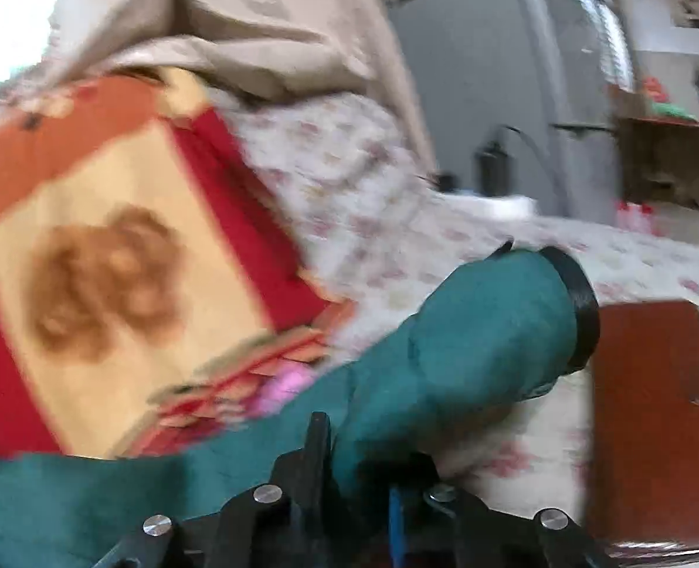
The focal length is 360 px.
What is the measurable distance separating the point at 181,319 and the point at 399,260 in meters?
0.22

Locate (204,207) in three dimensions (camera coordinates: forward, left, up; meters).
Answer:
(0.320, 0.136, 0.075)

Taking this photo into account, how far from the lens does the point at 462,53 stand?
2.032 ft

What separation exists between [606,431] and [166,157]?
16.27 inches

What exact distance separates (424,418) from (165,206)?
31.9 centimetres

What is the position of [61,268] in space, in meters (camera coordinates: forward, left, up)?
(0.268, 0.276, 0.025)

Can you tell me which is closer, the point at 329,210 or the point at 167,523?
the point at 167,523

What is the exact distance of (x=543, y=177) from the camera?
1.956 ft

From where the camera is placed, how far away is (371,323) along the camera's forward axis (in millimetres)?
286

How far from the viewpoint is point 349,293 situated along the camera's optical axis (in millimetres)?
344

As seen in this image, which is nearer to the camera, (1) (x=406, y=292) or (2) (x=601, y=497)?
(2) (x=601, y=497)

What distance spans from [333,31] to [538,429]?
0.63m

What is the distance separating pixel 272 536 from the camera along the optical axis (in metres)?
0.06

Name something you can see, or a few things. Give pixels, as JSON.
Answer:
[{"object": "brown board", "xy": [665, 420]}]

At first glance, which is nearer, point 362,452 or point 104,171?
point 362,452

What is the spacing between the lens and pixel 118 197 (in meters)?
0.30

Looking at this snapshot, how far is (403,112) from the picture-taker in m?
0.68

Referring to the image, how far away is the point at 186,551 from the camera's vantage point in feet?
0.18
